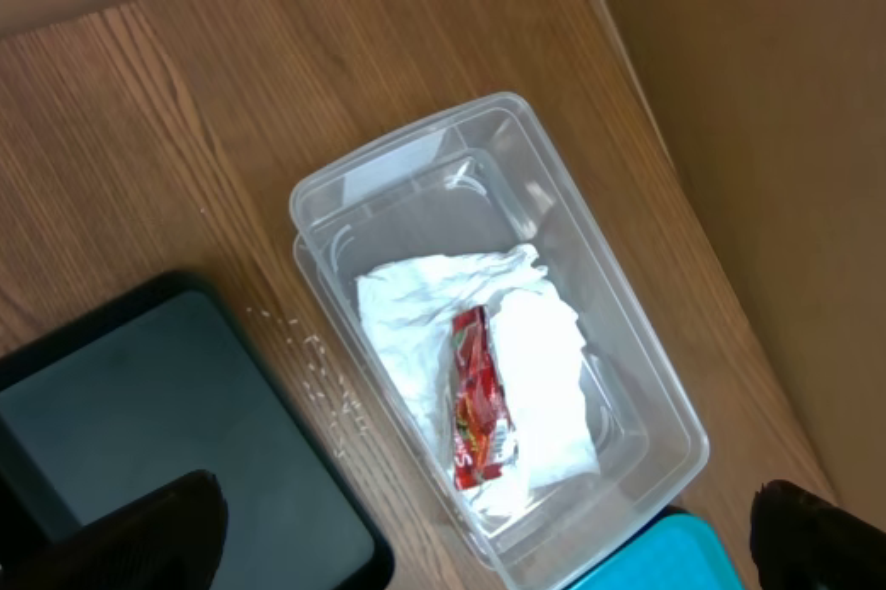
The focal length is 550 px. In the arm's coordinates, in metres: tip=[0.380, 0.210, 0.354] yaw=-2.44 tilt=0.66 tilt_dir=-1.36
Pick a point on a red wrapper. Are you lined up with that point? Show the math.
Red wrapper: pixel (483, 432)
Where the gripper would land if lowered straight down: (330, 399)
Error right in the picture: about 0.106 m
Error up in the picture: about -0.022 m
Picture right, in the arm's axes = (cos(yaw), sin(yaw)) = (cos(-2.44), sin(-2.44)) = (-0.764, -0.645)
Picture up, in the arm's axes = (-sin(yaw), cos(yaw)) = (0.645, -0.764)
Move = error right * picture right + error up * picture up = 0.106 * (-0.764, -0.645) + (-0.022) * (0.645, -0.764) = (-0.095, -0.052) m
New position = tip + move = (0.380, 0.210) + (-0.095, -0.052) = (0.285, 0.158) m
Length of the move = sqrt((-0.095)^2 + (-0.052)^2) = 0.108 m
Lined up (within 0.02 m)? 0.108 >= 0.02, so no
